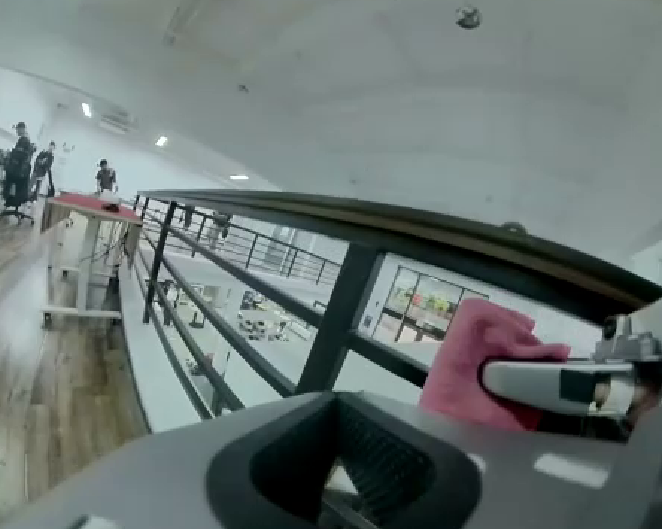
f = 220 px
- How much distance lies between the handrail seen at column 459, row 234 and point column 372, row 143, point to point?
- 4.37 metres
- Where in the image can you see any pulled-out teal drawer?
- pulled-out teal drawer not visible
